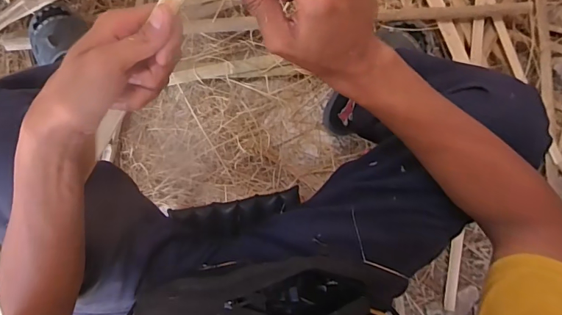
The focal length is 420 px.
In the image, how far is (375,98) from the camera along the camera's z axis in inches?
14.29

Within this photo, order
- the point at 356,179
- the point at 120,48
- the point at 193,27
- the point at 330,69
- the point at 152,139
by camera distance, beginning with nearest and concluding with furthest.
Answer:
the point at 120,48, the point at 330,69, the point at 356,179, the point at 193,27, the point at 152,139

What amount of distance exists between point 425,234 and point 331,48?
1.014 ft

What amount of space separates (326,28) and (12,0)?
0.89 m

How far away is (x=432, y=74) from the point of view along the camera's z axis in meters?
0.61

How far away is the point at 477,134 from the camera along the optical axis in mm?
392

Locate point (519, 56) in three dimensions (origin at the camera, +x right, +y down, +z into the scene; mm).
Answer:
(507, -219, 955)

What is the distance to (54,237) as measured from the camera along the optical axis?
1.232 feet

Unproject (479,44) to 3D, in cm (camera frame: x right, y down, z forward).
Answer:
(41.2, -24.1, 92.4)

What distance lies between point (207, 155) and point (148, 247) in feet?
1.26

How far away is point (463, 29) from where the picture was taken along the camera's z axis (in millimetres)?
921

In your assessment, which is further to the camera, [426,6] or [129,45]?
[426,6]

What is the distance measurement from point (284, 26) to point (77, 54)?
155 mm

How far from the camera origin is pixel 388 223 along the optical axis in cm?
55.2

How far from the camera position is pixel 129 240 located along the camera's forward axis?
0.52m

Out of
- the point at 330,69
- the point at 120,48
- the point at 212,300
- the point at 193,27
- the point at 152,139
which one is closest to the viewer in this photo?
the point at 120,48

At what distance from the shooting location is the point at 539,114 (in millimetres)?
485

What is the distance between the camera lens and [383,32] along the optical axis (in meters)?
0.90

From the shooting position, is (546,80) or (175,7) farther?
(546,80)

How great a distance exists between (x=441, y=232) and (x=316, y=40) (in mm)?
321

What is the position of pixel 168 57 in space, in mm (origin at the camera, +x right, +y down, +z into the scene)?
(-87, -77, 308)

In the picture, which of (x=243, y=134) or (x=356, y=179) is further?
(x=243, y=134)

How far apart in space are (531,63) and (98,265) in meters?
0.94
